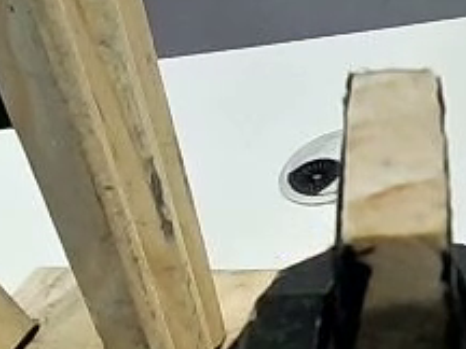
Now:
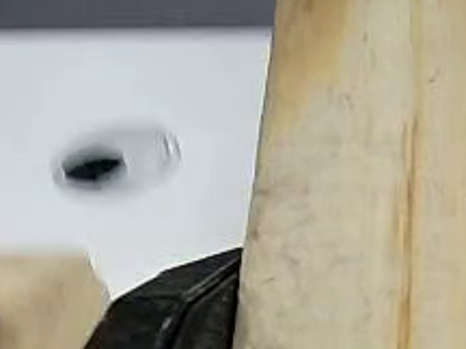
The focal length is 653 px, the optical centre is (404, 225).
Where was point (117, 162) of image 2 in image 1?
[329, 170]
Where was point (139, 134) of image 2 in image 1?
hidden
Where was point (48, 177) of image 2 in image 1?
[272, 187]
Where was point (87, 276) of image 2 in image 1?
hidden
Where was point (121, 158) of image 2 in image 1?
[333, 166]
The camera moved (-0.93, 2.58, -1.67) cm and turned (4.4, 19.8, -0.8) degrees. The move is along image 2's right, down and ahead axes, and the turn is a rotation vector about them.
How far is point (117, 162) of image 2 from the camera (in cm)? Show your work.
Same point in image 1: (329, 170)
Lens distortion: small
Corrected for the turn = (329, 170) rotated by (-4.4, -19.8, 0.8) degrees = (82, 215)
Parallax in y = 215 − 162 = 53 px
Pixels from centre = 215 − 225 = -10 px
Depth = (focal length × move down − pixels from centre × move ahead) / parallax = (653 × 2.58 − (-10) × (-1.67)) / 53 = (1684.74 − 16.7) / 53 = 1668.04 / 53 = 31.5 cm
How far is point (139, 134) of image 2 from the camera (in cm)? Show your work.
Same point in image 1: hidden, so can't triangulate
Depth by eye ≈ 33.6 cm
